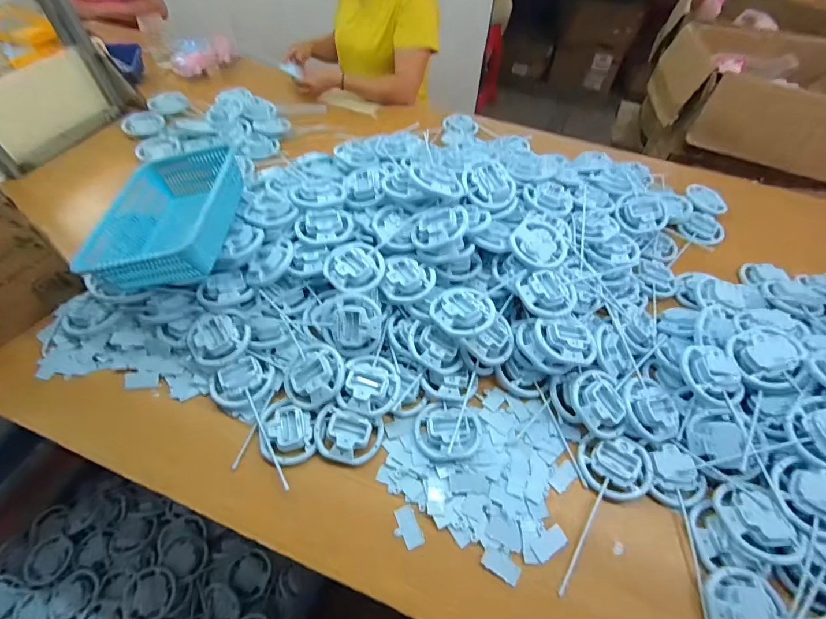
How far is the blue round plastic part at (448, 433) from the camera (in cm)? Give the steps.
Opposite edges: (414, 432), (482, 432)
Physical span ≈ 10.6 cm
Span in pixels = 482 − 414 = 68 px
Focal length ≈ 400 px
Distance = focal length × physical span / span in pixels = 400 × 10.6 / 68 = 62.4 cm
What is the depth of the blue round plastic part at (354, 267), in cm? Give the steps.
Opposite edges: (323, 267), (385, 267)
Physical span ≈ 10.7 cm
Span in pixels = 385 − 323 = 62 px
Distance = focal length × physical span / span in pixels = 400 × 10.7 / 62 = 69.0 cm
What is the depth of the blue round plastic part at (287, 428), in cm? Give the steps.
Opposite edges: (284, 398), (284, 467)
Physical span ≈ 10.6 cm
Span in pixels = 467 − 398 = 69 px
Distance = focal length × physical span / span in pixels = 400 × 10.6 / 69 = 61.4 cm
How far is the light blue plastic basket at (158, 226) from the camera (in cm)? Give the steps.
Opposite edges: (225, 146), (122, 290)
Physical span ≈ 32.4 cm
Span in pixels = √((225 − 122)² + (290 − 146)²) = 177 px
Distance = focal length × physical span / span in pixels = 400 × 32.4 / 177 = 73.2 cm
